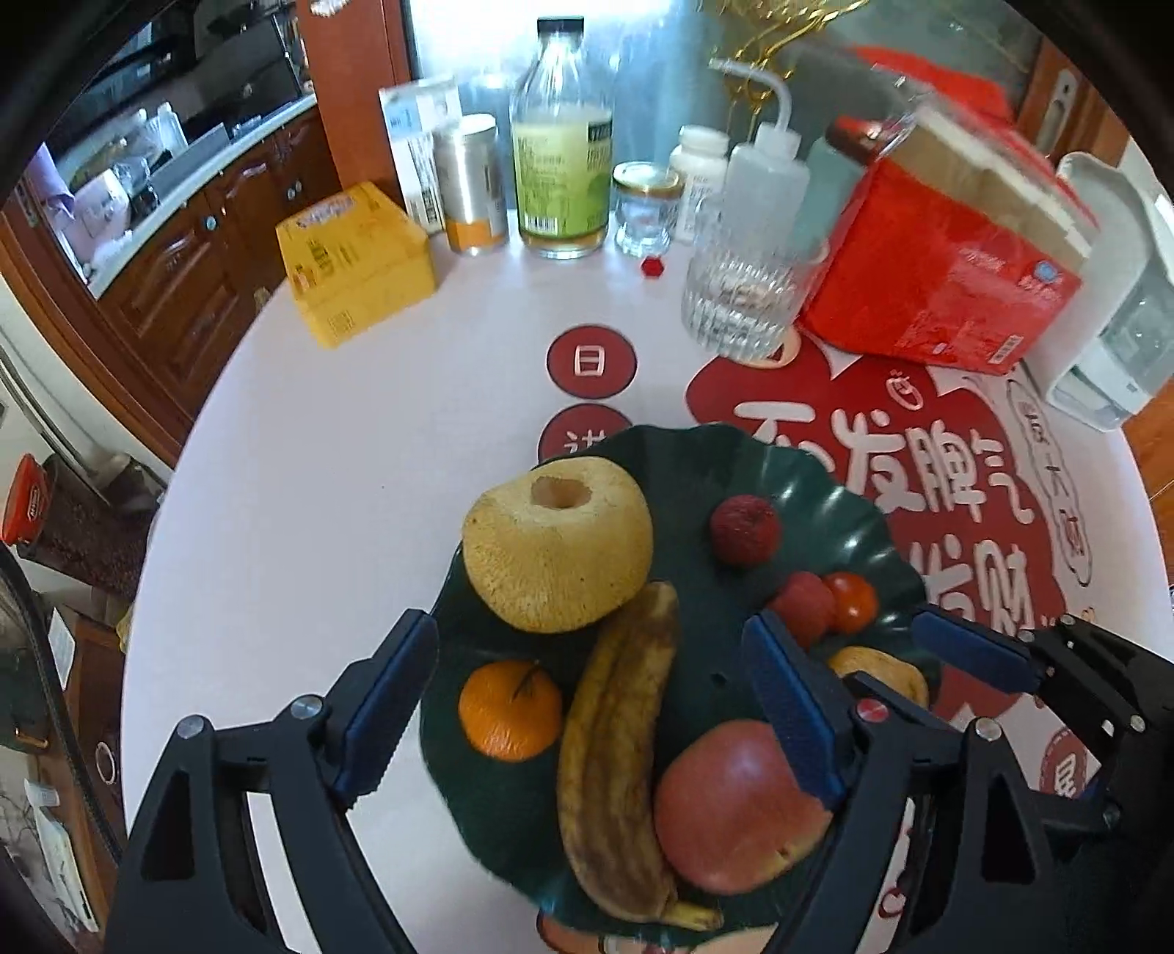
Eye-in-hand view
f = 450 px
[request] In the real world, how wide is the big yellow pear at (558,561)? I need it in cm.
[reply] 6.9cm
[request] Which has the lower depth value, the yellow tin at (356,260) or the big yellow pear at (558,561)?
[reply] the big yellow pear
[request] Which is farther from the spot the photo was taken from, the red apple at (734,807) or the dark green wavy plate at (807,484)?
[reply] the dark green wavy plate
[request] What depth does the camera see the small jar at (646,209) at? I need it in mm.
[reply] 291mm
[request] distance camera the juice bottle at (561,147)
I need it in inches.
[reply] 9.1in
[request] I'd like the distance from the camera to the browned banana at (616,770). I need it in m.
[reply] 0.139m
